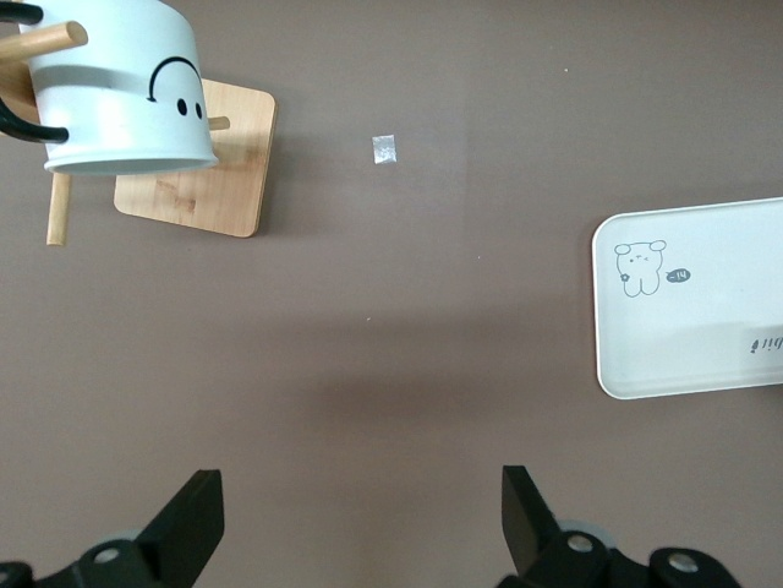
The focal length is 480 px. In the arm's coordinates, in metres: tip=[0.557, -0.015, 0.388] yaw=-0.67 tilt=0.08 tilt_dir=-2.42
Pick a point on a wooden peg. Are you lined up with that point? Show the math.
Wooden peg: at (61, 183)
Spot straight below the gripper: (391, 296)
Error right in the picture: about -0.200 m
Error up in the picture: about 0.116 m
Picture right, in the arm's axes = (cos(yaw), sin(yaw)) = (cos(-0.67), sin(-0.67)) = (0.784, -0.621)
Picture up, in the arm's axes = (-sin(yaw), cos(yaw)) = (0.621, 0.784)
Move = error right * picture right + error up * picture up = -0.200 * (0.784, -0.621) + 0.116 * (0.621, 0.784) = (-0.085, 0.215) m
New position = tip + move = (0.557, -0.015) + (-0.085, 0.215) = (0.472, 0.200) m
Length of the move = sqrt((-0.085)^2 + 0.215^2) = 0.231 m
Lined up (within 0.02 m)? 0.231 >= 0.02, so no
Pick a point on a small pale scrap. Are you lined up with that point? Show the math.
Small pale scrap: at (384, 147)
Spot straight below the gripper: (391, 296)
Error right in the picture: about -0.003 m
Error up in the picture: about 0.167 m
Picture right, in the arm's axes = (cos(yaw), sin(yaw)) = (cos(-0.67), sin(-0.67)) = (0.784, -0.621)
Picture up, in the arm's axes = (-sin(yaw), cos(yaw)) = (0.621, 0.784)
Move = error right * picture right + error up * picture up = -0.003 * (0.784, -0.621) + 0.167 * (0.621, 0.784) = (0.101, 0.133) m
New position = tip + move = (0.557, -0.015) + (0.101, 0.133) = (0.658, 0.118) m
Length of the move = sqrt(0.101^2 + 0.133^2) = 0.167 m
Lined up (within 0.02 m)? 0.167 >= 0.02, so no
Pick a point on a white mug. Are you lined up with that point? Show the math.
White mug: at (120, 97)
Spot straight below the gripper: (391, 296)
Error right in the picture: about -0.132 m
Error up in the picture: about 0.155 m
Picture right, in the arm's axes = (cos(yaw), sin(yaw)) = (cos(-0.67), sin(-0.67)) = (0.784, -0.621)
Picture up, in the arm's axes = (-sin(yaw), cos(yaw)) = (0.621, 0.784)
Move = error right * picture right + error up * picture up = -0.132 * (0.784, -0.621) + 0.155 * (0.621, 0.784) = (-0.007, 0.203) m
New position = tip + move = (0.557, -0.015) + (-0.007, 0.203) = (0.550, 0.188) m
Length of the move = sqrt((-0.007)^2 + 0.203^2) = 0.203 m
Lined up (within 0.02 m)? 0.203 >= 0.02, so no
